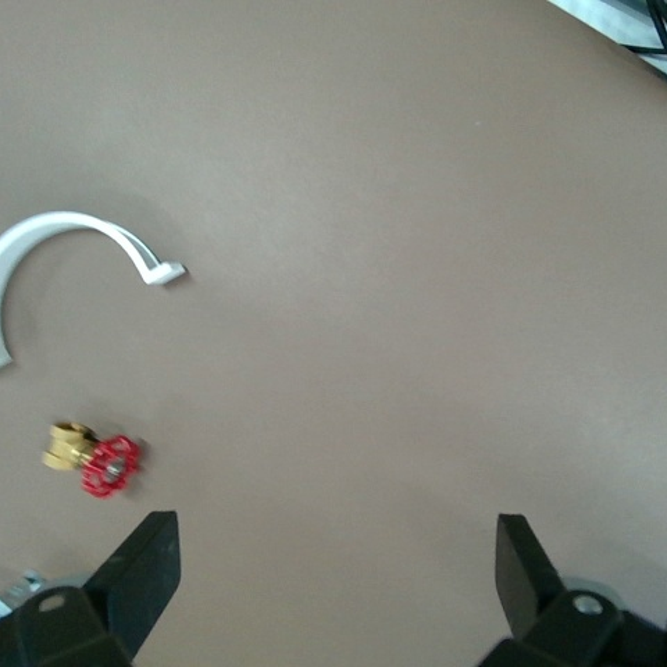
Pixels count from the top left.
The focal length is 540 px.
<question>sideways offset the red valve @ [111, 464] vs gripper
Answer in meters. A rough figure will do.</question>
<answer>0.20 to the left</answer>
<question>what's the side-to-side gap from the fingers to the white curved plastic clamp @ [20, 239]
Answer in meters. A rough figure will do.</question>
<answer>0.28 to the left</answer>
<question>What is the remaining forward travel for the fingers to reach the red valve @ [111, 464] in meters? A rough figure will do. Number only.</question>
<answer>0.26</answer>
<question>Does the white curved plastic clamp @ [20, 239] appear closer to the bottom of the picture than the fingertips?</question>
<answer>no</answer>
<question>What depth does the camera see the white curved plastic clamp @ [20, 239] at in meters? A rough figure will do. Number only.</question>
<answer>0.45</answer>
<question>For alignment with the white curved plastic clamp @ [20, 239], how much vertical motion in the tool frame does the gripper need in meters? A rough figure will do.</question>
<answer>0.12 up</answer>
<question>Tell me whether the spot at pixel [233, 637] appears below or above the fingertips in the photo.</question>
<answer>below</answer>
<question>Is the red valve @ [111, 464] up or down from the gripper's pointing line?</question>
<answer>down</answer>
